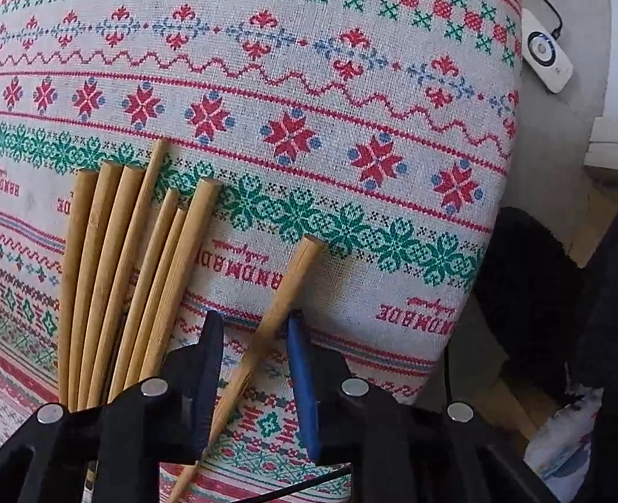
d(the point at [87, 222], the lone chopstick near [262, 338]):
3.4 in
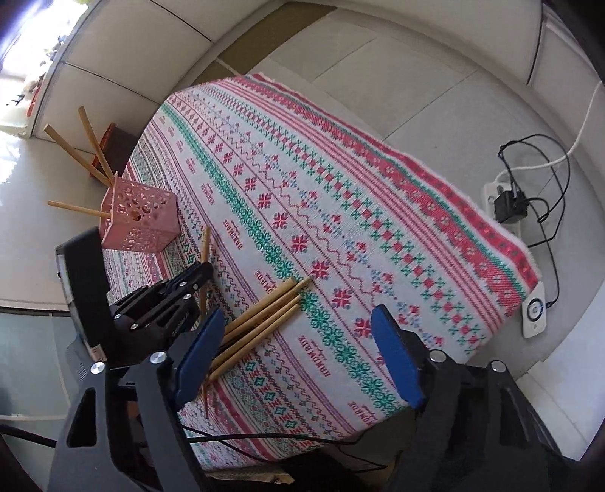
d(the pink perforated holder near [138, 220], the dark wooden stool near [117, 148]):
32.2 in
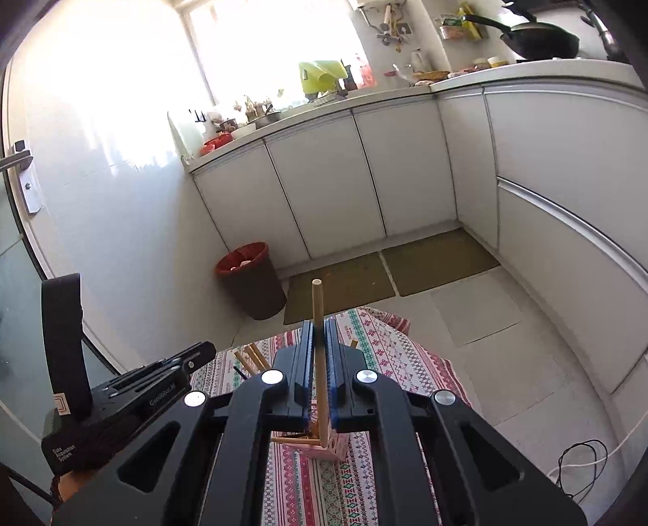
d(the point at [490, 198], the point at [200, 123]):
61.2 in
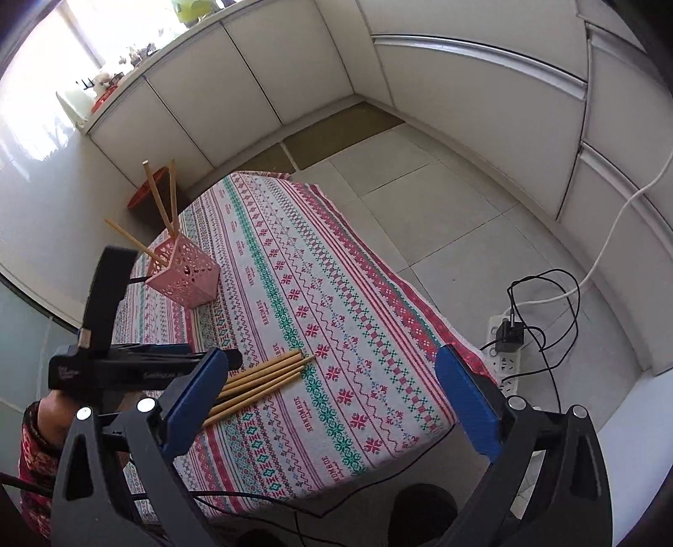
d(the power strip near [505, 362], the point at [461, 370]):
15.9 in
